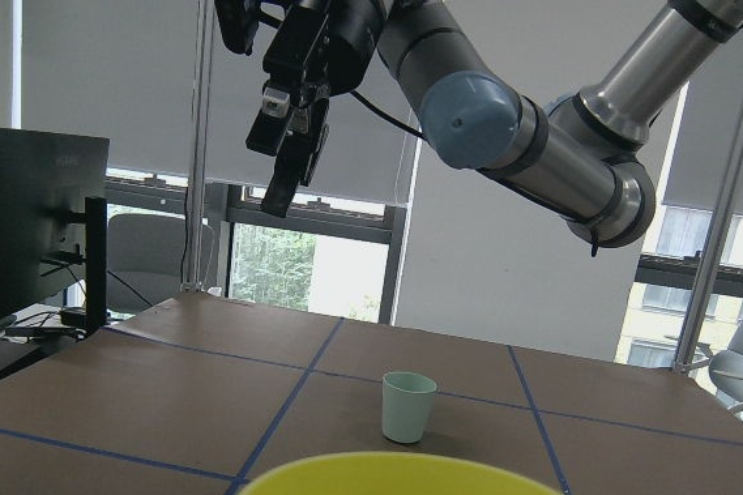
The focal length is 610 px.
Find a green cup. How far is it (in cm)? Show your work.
Location: (409, 392)
Endpoints: (408, 443), (410, 373)
Size in the image = sqrt((410 - 408)^2 + (443 - 373)^2) = 70 px
Real size: about 10.3 cm
Distance = focal length * real size / size in the image = 610 * 10.3 / 70 = 89.8 cm
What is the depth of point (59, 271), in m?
1.218
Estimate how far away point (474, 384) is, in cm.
112.5
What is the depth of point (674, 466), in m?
0.896
